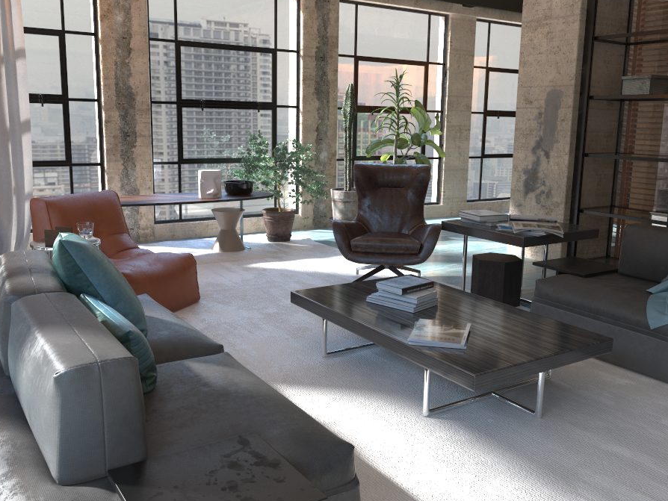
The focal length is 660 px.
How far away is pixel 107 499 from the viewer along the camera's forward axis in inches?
64.9

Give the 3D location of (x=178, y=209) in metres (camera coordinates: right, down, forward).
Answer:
(-1.67, -0.44, 7.19)

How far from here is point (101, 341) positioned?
184 cm

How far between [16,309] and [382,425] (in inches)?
59.7

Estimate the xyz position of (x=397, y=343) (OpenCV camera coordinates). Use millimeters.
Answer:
(288, 425, 3019)

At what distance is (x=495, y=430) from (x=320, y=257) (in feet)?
11.8

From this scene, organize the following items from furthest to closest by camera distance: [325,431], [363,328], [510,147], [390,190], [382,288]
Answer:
[510,147], [390,190], [382,288], [363,328], [325,431]

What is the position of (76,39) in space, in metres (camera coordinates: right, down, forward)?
(-2.45, -2.01, 6.35)

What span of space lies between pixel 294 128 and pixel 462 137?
8.67 feet

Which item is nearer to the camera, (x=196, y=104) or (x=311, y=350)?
(x=311, y=350)

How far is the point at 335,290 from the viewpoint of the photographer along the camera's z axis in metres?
3.86

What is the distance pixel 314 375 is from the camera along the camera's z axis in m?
3.38

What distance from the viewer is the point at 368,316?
11.0 ft

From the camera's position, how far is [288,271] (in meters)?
5.68

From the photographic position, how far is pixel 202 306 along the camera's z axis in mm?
4610

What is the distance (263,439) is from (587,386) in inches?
79.5

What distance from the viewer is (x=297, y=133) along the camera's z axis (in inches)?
307

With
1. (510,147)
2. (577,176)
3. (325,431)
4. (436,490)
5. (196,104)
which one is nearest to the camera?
(325,431)

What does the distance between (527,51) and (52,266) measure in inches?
196

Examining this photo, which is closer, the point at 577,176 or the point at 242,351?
the point at 242,351

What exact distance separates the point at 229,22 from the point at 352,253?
140 inches

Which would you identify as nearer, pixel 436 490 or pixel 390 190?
pixel 436 490

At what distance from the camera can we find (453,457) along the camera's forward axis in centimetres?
260
